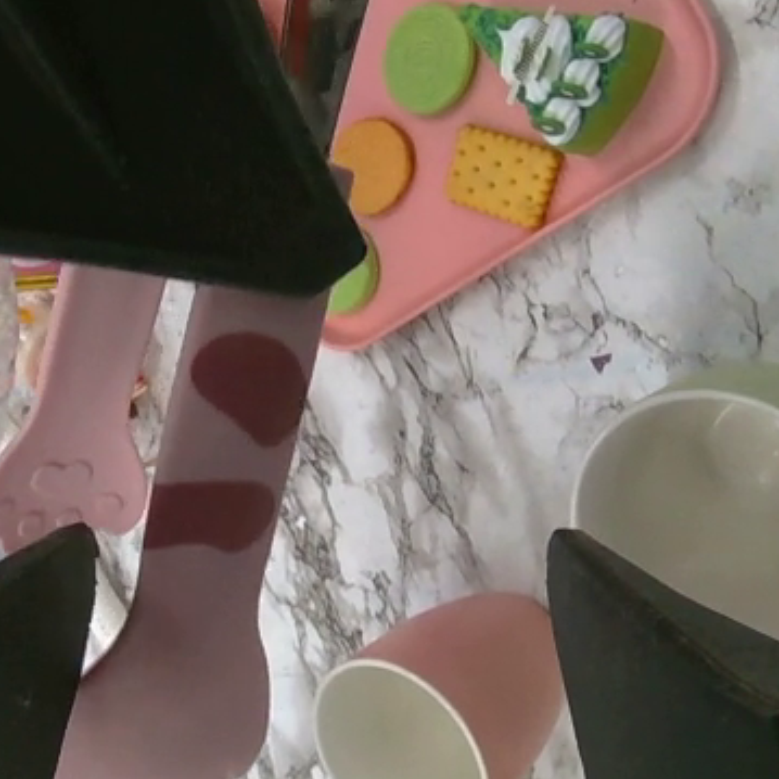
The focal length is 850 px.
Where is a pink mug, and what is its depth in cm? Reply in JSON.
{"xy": [430, 725], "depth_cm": 38.5}
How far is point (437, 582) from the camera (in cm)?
42.9
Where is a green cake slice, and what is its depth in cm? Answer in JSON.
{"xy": [580, 72], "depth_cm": 29.0}
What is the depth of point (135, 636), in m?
0.140
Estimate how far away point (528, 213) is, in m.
0.344
